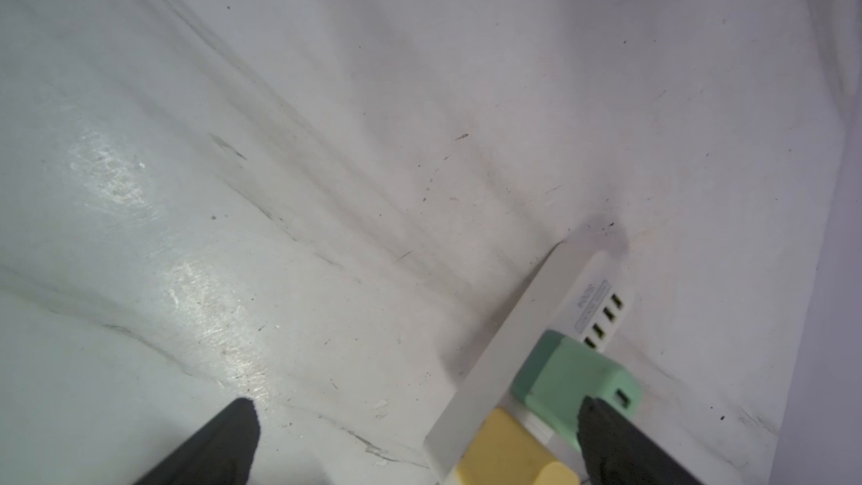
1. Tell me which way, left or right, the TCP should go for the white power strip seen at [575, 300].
right
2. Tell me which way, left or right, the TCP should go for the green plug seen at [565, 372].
right
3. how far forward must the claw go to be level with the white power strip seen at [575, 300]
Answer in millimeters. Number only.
100
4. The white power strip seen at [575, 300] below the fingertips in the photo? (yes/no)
No.
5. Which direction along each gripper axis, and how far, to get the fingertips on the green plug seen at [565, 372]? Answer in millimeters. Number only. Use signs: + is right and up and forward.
[75, -56, 63]
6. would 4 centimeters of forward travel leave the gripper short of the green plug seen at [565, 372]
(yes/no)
Yes.
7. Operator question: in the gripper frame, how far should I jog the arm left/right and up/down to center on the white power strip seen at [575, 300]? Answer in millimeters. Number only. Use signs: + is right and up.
[93, -41]
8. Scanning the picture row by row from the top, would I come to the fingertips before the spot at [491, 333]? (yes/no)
No.
